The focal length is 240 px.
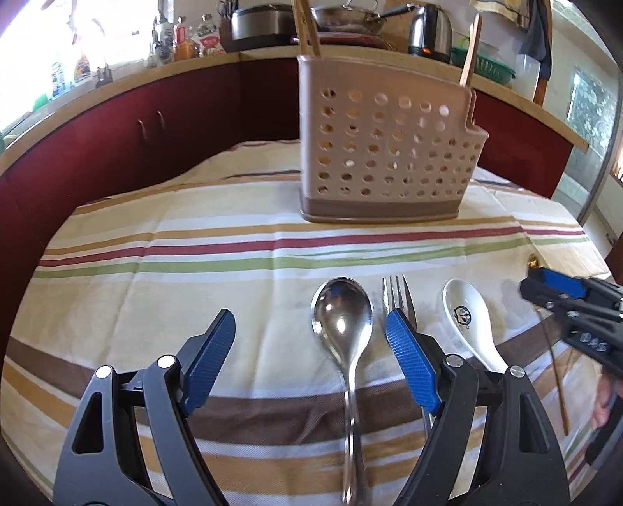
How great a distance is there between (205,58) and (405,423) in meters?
0.85

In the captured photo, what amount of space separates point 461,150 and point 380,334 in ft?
0.58

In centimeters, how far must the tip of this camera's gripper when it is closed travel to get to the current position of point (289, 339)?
2.8

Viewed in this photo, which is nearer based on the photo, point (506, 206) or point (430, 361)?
point (430, 361)

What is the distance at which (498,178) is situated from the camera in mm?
367

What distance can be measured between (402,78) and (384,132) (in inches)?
1.84

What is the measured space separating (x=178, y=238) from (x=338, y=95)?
186mm

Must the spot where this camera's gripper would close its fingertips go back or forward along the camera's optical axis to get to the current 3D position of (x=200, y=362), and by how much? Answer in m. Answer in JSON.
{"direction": "back", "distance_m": 0.056}

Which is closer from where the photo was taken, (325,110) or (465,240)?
(325,110)

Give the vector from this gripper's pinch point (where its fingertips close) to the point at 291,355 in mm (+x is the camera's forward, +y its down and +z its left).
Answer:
(5, 29, 12)

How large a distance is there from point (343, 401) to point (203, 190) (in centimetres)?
26.0

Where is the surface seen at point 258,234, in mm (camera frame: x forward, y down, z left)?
(209, -15, 47)

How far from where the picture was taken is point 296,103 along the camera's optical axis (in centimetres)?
65.9

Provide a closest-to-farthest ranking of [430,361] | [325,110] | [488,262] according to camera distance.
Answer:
[430,361]
[325,110]
[488,262]

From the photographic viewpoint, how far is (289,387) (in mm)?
122

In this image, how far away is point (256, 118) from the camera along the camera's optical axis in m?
0.75

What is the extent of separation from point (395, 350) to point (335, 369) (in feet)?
0.14

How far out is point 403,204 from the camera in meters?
0.21

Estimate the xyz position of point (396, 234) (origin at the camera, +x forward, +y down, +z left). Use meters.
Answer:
(0.214, -0.016, -0.079)

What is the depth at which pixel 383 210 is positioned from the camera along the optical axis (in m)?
0.22

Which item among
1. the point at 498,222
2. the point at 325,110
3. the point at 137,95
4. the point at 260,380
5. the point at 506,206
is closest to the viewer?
the point at 260,380

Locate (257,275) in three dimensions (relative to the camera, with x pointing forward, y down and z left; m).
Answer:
(0.178, 0.019, 0.041)

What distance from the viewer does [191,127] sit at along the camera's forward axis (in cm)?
57.8

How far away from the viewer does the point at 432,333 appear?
0.14 meters

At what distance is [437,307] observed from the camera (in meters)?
0.16

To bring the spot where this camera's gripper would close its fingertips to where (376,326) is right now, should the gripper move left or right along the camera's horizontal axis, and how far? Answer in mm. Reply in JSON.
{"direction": "right", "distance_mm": 43}
